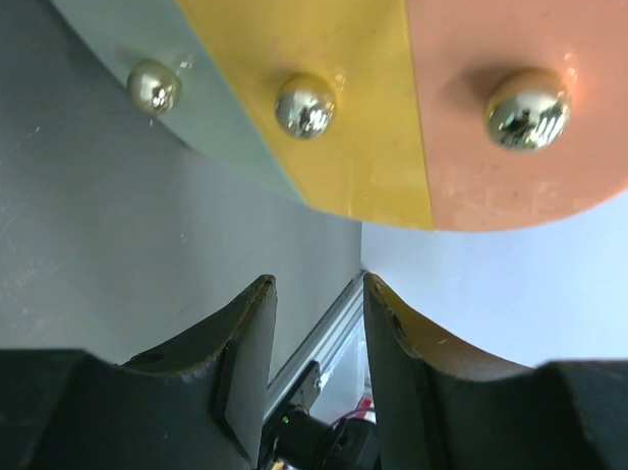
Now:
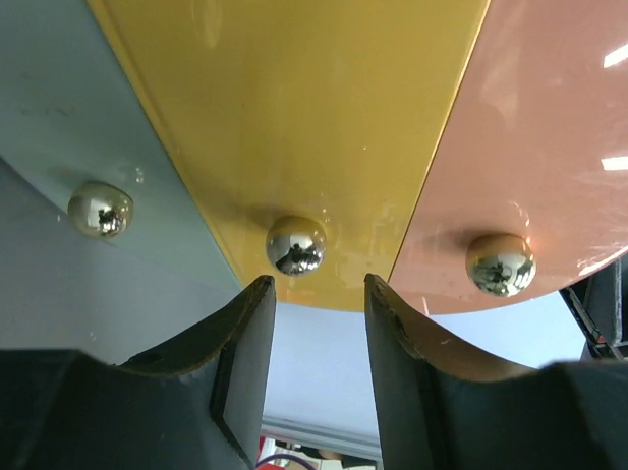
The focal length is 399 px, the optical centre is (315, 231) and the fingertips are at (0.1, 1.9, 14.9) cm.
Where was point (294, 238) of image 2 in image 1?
[298, 95]
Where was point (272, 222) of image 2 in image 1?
[282, 83]
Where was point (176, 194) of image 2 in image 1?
[209, 71]
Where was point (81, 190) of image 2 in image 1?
[137, 67]
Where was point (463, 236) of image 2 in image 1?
[481, 81]
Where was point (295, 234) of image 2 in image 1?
[299, 91]
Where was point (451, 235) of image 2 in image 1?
[467, 81]
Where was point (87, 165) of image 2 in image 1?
[141, 43]
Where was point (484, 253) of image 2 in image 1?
[501, 97]
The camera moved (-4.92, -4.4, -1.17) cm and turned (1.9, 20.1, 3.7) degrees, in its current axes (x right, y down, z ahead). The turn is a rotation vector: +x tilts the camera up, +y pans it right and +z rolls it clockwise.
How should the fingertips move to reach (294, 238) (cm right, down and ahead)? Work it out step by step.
In image 1: (298, 95)
Lens distortion: small
Without the rotation = (298, 95) rotated by (-1.9, -20.1, -3.7) degrees = (141, 105)
Parallax in x = 141 - 294 = -153 px
Pixels from centre = 141 - 315 = -174 px
Depth = (focal length * move right - pixels from centre * move ahead) / parallax = (399 * (-4.92) - (-174) * (-1.17)) / (-153) = (-1963.08 - 203.58) / (-153) = -2166.66 / (-153) = 14.2 cm
Right of the camera = (x - centre x) * depth / focal length = (294 - 315) * 14.2 / 399 = -0.7 cm
Down from the camera = (y - centre y) * depth / focal length = (238 - 231) * 14.2 / 399 = 0.2 cm
Offset = (right, down, depth) - fingertips = (-0.7, 0.2, 14.2) - (0.1, 1.9, 14.9) = (-0.8, -1.7, -0.7) cm
Between the fingers? maybe
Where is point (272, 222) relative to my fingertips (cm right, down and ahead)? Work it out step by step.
In image 1: (282, 83)
Lens distortion: small
Without the rotation = (282, 83) rotated by (-1.9, -20.1, -3.7) degrees = (121, 91)
Parallax in x = 121 - 272 = -151 px
Pixels from centre = 121 - 315 = -194 px
Depth = (focal length * move right - pixels from centre * move ahead) / parallax = (399 * (-4.92) - (-194) * (-1.17)) / (-151) = (-1963.08 - 226.98) / (-151) = -2190.06 / (-151) = 14.5 cm
Right of the camera = (x - centre x) * depth / focal length = (272 - 315) * 14.5 / 399 = -1.6 cm
Down from the camera = (y - centre y) * depth / focal length = (222 - 231) * 14.5 / 399 = -0.3 cm
Offset = (right, down, depth) - fingertips = (-1.6, -0.3, 14.5) - (0.1, 1.9, 14.9) = (-1.7, -2.2, -0.4) cm
Between the fingers? no
